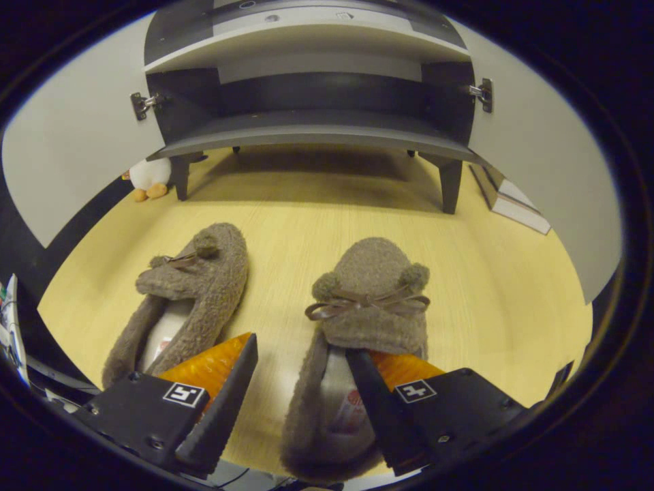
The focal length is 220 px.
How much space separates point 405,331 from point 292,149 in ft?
1.721

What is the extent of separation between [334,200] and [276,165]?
0.190 metres

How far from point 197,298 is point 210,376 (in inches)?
2.98

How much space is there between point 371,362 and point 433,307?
137 millimetres

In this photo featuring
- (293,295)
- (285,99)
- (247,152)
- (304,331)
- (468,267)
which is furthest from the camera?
(247,152)

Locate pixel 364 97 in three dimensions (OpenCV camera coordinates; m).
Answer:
(0.101, -0.376, 0.381)

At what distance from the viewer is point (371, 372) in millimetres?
92

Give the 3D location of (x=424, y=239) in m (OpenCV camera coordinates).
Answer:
(0.134, -0.009, 0.275)

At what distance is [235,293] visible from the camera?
6.90 inches

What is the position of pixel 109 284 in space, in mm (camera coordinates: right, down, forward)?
(-324, 65, 197)

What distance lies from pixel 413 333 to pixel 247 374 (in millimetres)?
99

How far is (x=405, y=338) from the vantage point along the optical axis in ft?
0.344

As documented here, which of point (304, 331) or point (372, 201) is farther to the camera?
point (372, 201)

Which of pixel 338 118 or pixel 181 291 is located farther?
pixel 338 118

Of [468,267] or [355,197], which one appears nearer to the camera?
[468,267]

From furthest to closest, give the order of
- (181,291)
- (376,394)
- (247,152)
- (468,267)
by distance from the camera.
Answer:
(247,152) → (468,267) → (181,291) → (376,394)

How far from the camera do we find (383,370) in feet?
0.302

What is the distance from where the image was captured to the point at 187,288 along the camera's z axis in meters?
0.128

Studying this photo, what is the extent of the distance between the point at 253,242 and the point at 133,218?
297 mm

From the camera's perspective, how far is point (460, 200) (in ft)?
1.150

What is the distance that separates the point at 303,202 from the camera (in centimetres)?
32.4

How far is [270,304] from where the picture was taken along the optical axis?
20.2 centimetres

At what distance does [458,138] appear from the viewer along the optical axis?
0.781 ft
